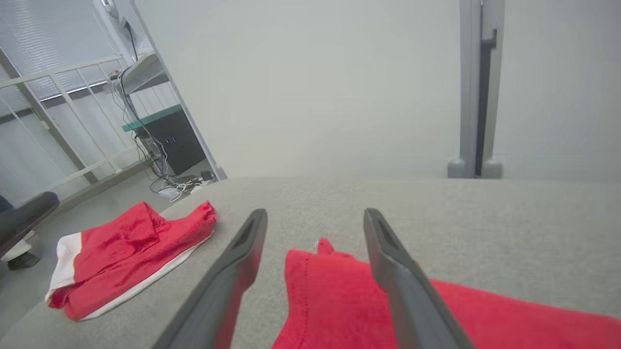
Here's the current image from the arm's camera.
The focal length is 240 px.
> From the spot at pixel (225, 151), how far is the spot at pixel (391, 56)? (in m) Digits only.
0.731
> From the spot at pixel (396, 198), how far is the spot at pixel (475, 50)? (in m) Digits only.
0.373
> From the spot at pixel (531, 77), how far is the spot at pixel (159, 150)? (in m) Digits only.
2.032
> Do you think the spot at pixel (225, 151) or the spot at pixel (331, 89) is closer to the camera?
spot at pixel (331, 89)
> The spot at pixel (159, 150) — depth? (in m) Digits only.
1.762
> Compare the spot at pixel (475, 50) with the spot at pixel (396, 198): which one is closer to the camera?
spot at pixel (396, 198)
